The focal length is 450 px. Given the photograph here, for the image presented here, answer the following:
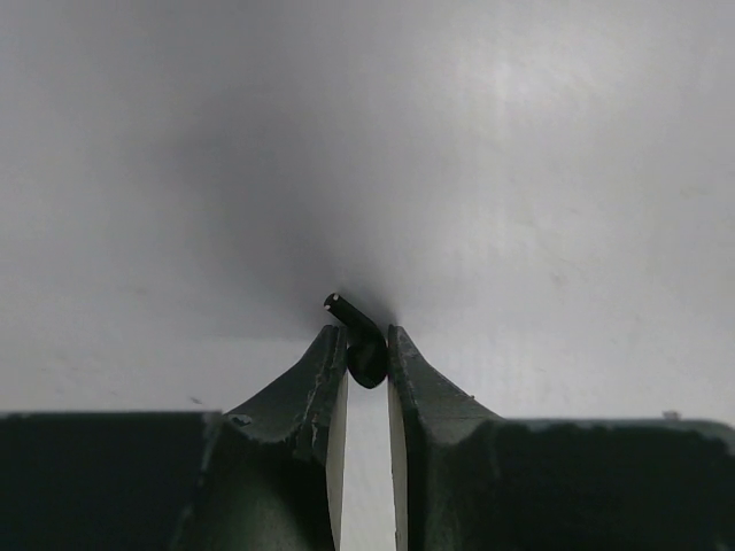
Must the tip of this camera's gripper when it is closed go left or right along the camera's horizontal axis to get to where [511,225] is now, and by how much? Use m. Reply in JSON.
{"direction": "right", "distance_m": 0.042}

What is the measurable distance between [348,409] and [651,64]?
14.0cm

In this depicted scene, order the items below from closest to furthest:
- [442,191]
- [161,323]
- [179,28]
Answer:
[179,28]
[442,191]
[161,323]

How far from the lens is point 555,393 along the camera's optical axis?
0.541 feet

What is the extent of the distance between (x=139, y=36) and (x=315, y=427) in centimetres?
10.1

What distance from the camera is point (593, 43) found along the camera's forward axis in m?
0.108

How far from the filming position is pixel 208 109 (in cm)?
11.5

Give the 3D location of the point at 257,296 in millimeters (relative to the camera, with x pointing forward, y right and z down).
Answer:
(143, -35, 5)

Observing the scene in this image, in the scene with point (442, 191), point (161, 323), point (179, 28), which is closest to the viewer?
point (179, 28)

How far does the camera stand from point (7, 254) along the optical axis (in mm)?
135

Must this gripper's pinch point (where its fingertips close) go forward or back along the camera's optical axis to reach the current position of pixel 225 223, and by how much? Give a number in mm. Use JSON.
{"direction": "back", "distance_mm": 18}

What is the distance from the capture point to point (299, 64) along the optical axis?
110 mm

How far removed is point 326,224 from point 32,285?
0.096m

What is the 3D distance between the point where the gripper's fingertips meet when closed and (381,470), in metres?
0.071

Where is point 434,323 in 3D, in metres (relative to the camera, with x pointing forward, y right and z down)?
(0.149, 0.022, 0.014)

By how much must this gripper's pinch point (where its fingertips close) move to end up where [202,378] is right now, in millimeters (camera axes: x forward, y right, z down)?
(11, -59, 17)

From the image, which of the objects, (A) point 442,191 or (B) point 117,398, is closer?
(A) point 442,191

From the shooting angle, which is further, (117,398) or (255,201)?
(117,398)

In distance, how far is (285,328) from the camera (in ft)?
0.491

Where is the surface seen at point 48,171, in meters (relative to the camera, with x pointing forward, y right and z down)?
(0.123, -0.088, -0.030)

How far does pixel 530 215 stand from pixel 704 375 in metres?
0.098

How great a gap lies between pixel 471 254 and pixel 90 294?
121mm

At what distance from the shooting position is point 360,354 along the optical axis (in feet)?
0.479

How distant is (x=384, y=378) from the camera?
15.1 centimetres

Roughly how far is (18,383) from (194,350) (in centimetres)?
6.9

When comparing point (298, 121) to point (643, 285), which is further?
point (643, 285)

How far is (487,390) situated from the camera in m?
0.164
